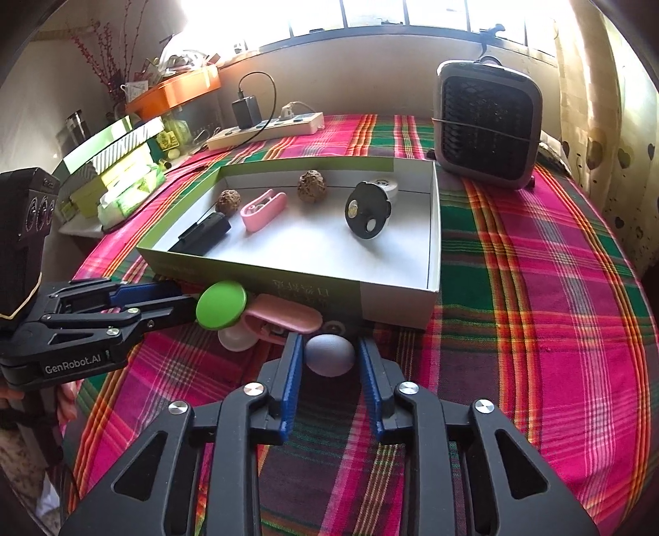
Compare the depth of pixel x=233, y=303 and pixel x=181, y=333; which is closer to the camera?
Pixel x=233, y=303.
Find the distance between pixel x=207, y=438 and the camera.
~0.064 m.
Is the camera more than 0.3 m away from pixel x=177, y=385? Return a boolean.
False
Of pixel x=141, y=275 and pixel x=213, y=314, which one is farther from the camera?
Pixel x=141, y=275.
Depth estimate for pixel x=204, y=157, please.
~0.440 m.
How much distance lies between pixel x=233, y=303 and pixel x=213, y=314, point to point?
~0.013 m.
